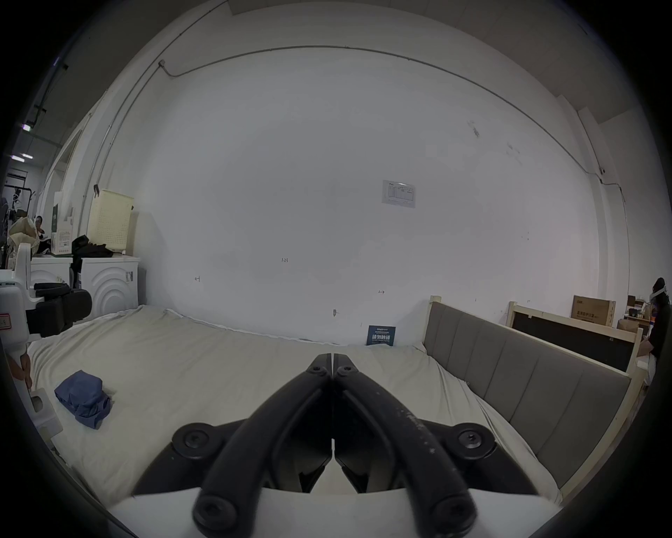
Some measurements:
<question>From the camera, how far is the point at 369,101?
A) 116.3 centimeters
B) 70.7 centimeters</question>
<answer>A) 116.3 centimeters</answer>
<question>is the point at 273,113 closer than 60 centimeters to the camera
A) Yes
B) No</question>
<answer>B) No</answer>
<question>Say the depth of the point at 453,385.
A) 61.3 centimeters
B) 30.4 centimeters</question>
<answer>A) 61.3 centimeters</answer>
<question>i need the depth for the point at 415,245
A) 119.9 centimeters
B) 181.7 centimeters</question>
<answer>A) 119.9 centimeters</answer>
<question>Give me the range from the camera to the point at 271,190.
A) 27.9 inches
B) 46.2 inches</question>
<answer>B) 46.2 inches</answer>
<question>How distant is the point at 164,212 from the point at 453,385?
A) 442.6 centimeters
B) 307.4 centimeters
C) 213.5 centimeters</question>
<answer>C) 213.5 centimeters</answer>
